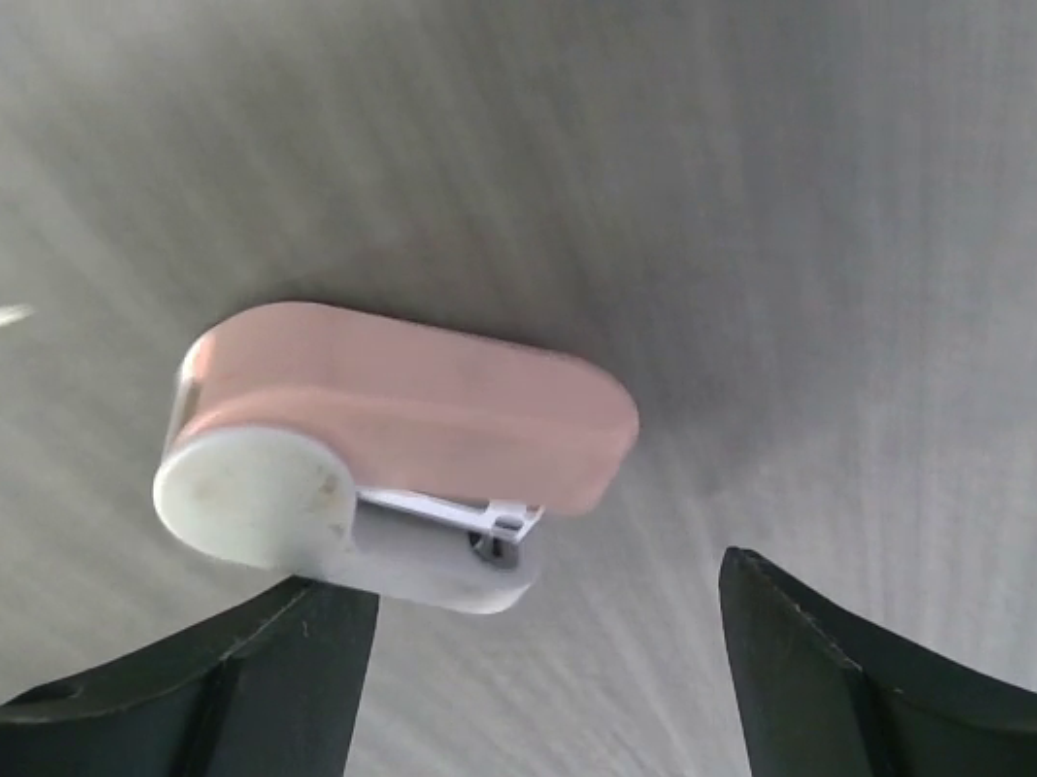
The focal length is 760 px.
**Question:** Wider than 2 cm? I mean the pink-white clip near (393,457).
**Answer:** yes

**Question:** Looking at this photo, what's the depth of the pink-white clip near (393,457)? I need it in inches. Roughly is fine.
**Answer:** 4 in

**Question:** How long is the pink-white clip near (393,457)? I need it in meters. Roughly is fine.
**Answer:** 0.06 m

